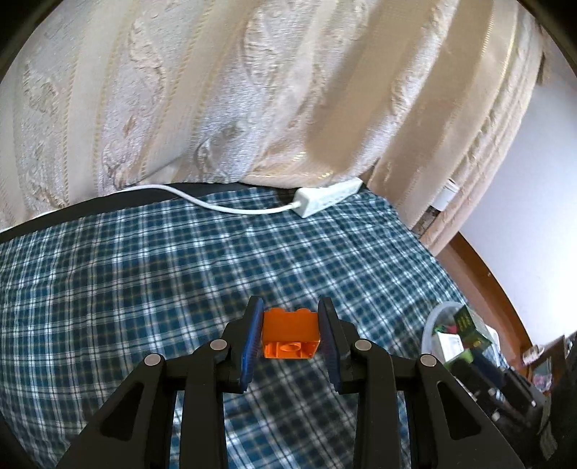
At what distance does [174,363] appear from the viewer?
6.8cm

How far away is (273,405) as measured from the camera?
17.0cm

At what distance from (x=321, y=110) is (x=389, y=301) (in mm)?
342

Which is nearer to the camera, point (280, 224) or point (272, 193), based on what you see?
point (280, 224)

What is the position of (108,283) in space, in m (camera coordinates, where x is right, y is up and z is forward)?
(-0.215, -0.047, 0.196)

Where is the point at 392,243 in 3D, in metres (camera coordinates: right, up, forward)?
(0.200, 0.001, 0.398)

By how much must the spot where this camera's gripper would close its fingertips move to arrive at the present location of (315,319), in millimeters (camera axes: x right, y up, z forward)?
(15, -9, -8)

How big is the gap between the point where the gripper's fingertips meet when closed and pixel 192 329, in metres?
0.134

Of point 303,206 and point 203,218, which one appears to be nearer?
point 203,218

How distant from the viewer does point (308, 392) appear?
188mm

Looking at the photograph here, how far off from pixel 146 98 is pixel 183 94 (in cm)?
5.9

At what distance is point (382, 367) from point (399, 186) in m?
0.593

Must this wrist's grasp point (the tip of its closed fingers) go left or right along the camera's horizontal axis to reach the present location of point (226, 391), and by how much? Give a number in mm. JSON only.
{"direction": "left", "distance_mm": 23}

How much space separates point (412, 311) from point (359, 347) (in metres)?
0.280

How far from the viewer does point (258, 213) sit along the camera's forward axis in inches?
12.95

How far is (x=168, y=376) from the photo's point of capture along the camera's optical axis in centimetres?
6.2

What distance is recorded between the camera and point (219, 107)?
0.211 metres

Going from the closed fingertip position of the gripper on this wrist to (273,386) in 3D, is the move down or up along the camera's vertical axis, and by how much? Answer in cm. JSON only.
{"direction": "down", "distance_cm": 10.4}

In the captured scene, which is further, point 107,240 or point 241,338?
point 107,240

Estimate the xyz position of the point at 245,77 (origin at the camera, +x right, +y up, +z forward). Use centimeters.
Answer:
(-4.7, 18.0, 18.6)

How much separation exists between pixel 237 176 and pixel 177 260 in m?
0.166

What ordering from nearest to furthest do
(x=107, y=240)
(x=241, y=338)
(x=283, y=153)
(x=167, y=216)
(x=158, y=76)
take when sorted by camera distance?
(x=241, y=338) < (x=158, y=76) < (x=107, y=240) < (x=167, y=216) < (x=283, y=153)

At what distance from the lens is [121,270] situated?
21.4 cm

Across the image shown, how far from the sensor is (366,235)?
0.392m

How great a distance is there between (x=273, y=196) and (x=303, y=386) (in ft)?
1.016

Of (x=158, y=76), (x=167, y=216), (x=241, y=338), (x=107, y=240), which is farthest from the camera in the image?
(x=167, y=216)

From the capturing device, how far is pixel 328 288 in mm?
287
